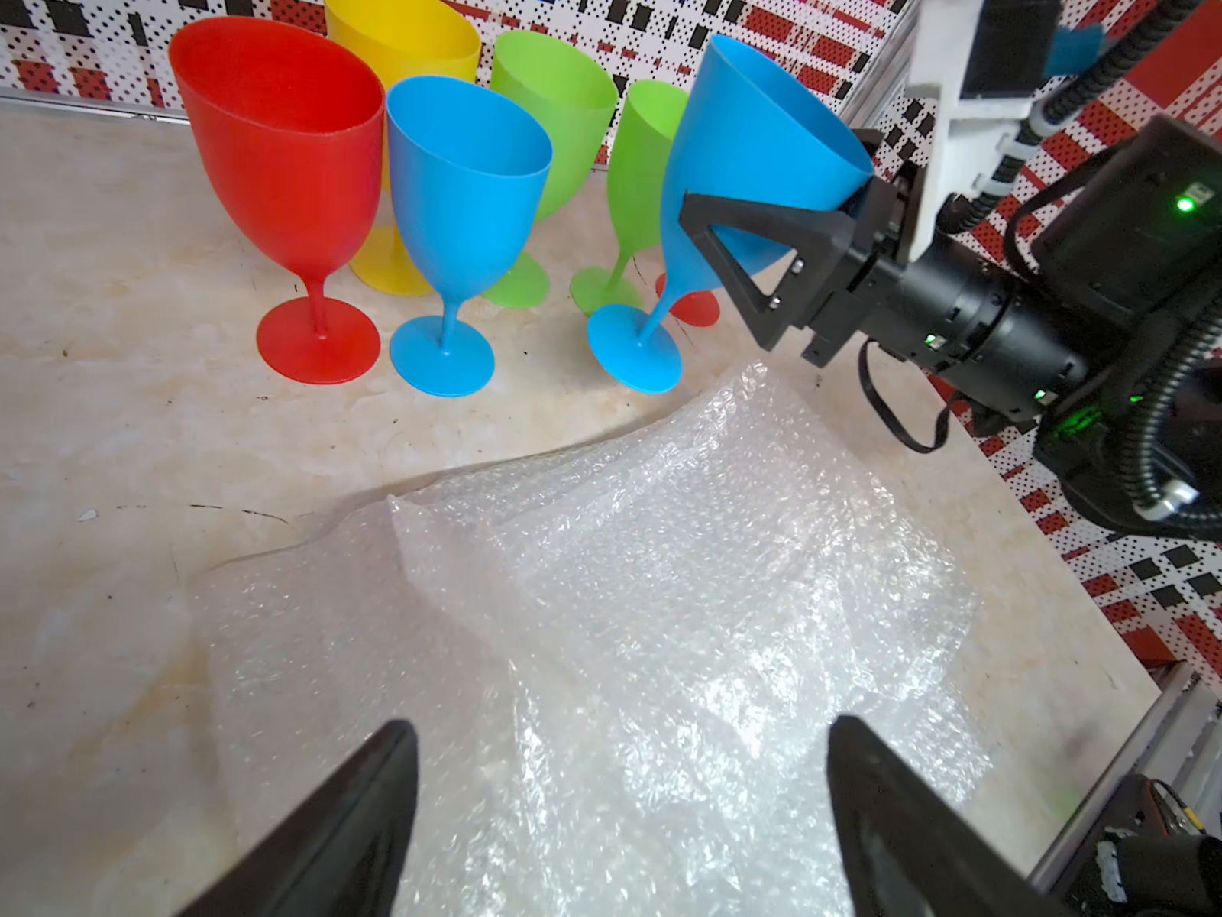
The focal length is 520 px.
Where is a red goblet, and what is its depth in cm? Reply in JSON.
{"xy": [283, 97], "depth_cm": 26.4}
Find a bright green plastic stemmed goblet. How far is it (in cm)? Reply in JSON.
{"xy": [639, 135], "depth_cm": 35.8}
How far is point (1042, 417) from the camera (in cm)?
26.1
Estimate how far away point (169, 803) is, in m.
0.22
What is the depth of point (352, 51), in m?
0.28
